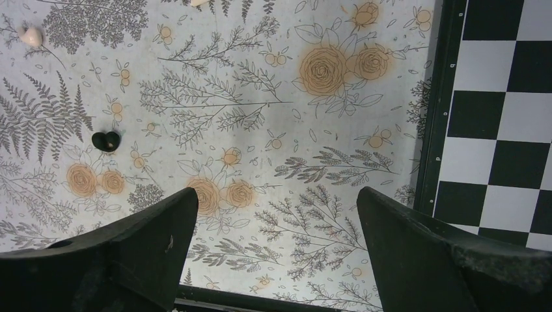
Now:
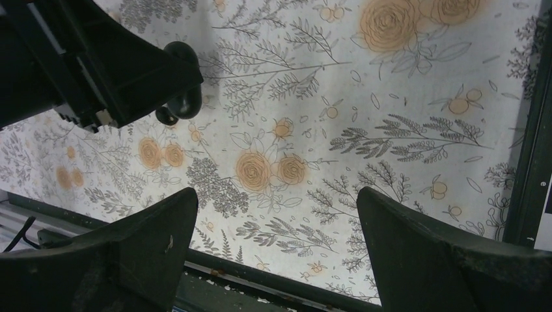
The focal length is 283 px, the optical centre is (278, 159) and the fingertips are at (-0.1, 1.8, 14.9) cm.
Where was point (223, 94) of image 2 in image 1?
[170, 123]
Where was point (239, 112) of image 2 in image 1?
[187, 140]
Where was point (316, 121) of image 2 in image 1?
[262, 150]
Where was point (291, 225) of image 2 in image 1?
[240, 244]
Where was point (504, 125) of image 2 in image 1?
[406, 157]
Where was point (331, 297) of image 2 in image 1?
[277, 305]
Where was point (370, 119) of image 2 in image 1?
[308, 150]
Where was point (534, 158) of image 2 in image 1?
[425, 183]
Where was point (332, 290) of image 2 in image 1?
[279, 299]
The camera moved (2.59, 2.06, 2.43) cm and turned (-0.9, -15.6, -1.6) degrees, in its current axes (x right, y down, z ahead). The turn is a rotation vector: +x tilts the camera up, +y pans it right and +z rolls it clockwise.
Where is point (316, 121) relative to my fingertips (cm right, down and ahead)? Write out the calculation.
In image 1: (262, 150)
Lens distortion: small
With the camera's turn undone = (262, 150) rotated by (0.9, 15.6, 1.6) degrees = (340, 146)
Shift in y = 146 − 121 = 25 px
Pixels from centre = 146 − 159 = -13 px
Depth = (focal length × move down − pixels from centre × move ahead) ÷ shift = (283 × 2.06 − (-13) × 2.43) ÷ 25 = (582.98 − (-31.59)) ÷ 25 = 614.57 ÷ 25 = 24.6 cm
Right of the camera = (x − centre x) × depth ÷ focal length = (316 − 278) × 24.6 ÷ 283 = 3.3 cm
Down from the camera = (y − centre y) × depth ÷ focal length = (121 − 159) × 24.6 ÷ 283 = -3.3 cm
From the fingertips = (right, down, depth) − fingertips = (3.3, -3.3, 24.6) − (-0.1, 1.8, 14.9) = (3.4, -5.1, 9.7) cm
Between the fingers? no
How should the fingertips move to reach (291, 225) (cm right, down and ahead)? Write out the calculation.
In image 1: (240, 244)
Lens distortion: small
With the camera's turn undone = (240, 244) rotated by (0.9, 15.6, 1.6) degrees = (315, 239)
Shift in x = 315 − 291 = 24 px
Pixels from centre = 315 − 278 = 37 px
Depth = (focal length × move right − pixels from centre × move ahead) ÷ shift = (283 × 2.59 − 37 × 2.43) ÷ 24 = (732.97 − 89.91) ÷ 24 = 643.06 ÷ 24 = 26.8 cm
Right of the camera = (x − centre x) × depth ÷ focal length = (291 − 278) × 26.8 ÷ 283 = 1.2 cm
Down from the camera = (y − centre y) × depth ÷ focal length = (225 − 159) × 26.8 ÷ 283 = 6.3 cm
From the fingertips = (right, down, depth) − fingertips = (1.2, 6.3, 26.8) − (-0.1, 1.8, 14.9) = (1.3, 4.5, 11.9) cm
Between the fingers? no
